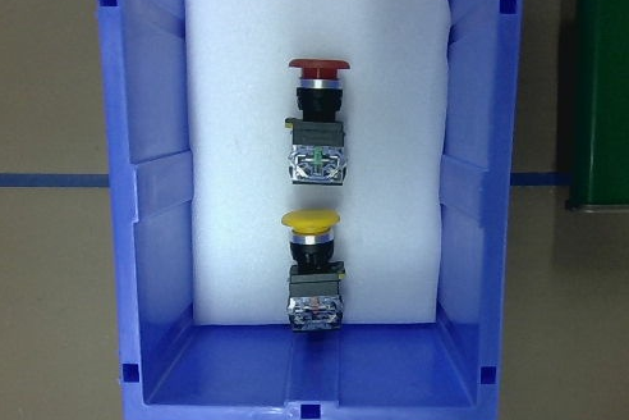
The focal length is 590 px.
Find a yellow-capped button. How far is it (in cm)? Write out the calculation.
Pixel: (306, 220)
Edges: (283, 223), (339, 221)
Apparent size = √((339 - 283)² + (223 - 221)²) = 56 px
Real size ≈ 3.6 cm
Distance = focal length × real size / apparent size = 590 × 3.6 / 56 = 37.9 cm
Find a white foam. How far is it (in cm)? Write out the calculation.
Pixel: (271, 3)
Edges: (191, 129), (444, 126)
Apparent size = √((444 - 191)² + (129 - 126)²) = 253 px
Real size ≈ 16.9 cm
Distance = focal length × real size / apparent size = 590 × 16.9 / 253 = 39.4 cm
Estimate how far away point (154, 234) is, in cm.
33.1
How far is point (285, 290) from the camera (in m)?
0.42
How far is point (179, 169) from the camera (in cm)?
37.0
